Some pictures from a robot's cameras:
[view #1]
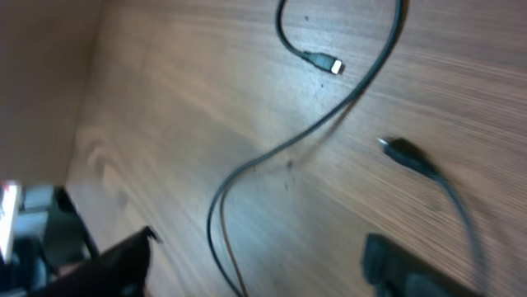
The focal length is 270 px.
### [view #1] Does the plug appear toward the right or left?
right

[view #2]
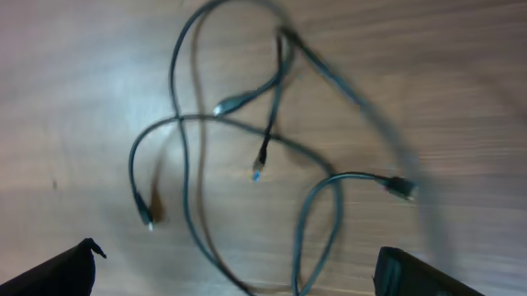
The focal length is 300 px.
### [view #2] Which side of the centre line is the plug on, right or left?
right

